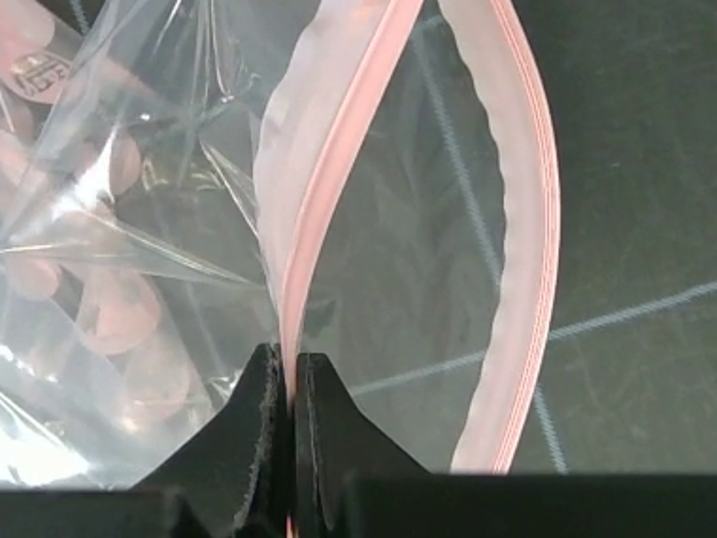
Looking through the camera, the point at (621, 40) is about 226 millimetres away.
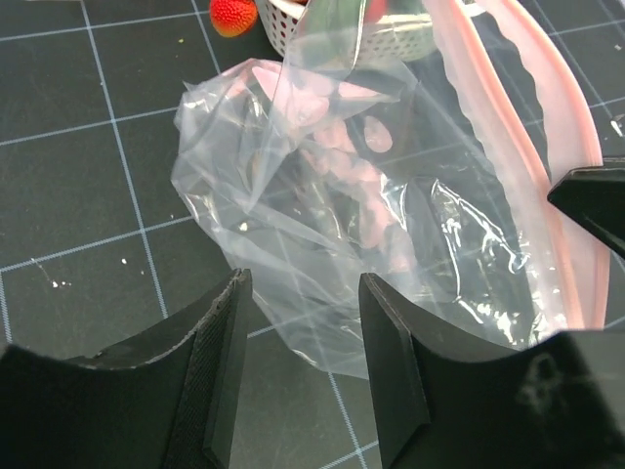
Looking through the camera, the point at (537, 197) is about 129 millimetres away.
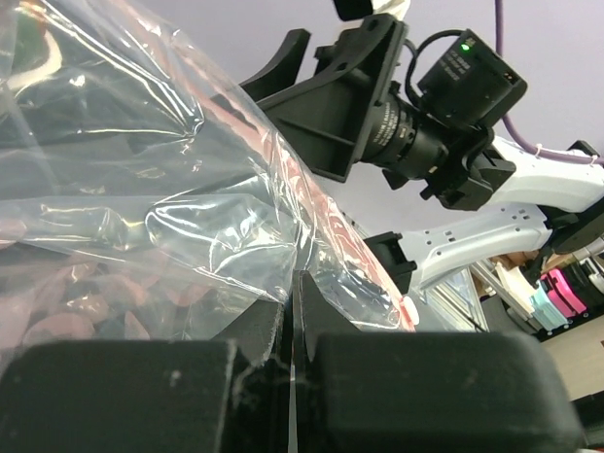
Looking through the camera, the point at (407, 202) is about 816 millimetres away.
